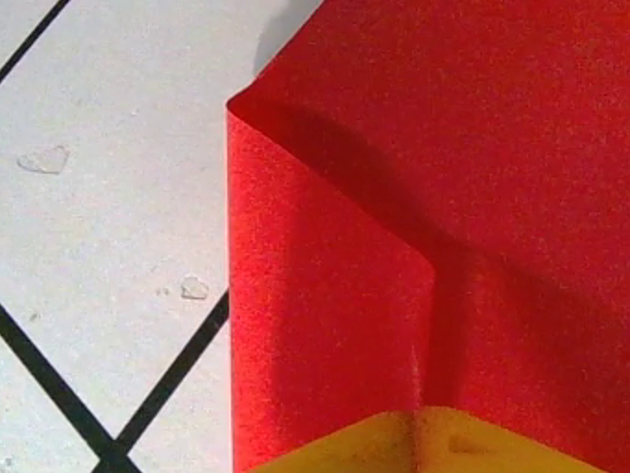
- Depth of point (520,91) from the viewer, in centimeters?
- about 11.3 cm
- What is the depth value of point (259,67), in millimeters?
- about 150 mm
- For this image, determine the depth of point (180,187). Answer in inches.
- about 5.8 in
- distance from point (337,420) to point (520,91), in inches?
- about 2.3 in
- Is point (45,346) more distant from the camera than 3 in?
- yes
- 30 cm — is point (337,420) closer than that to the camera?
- yes
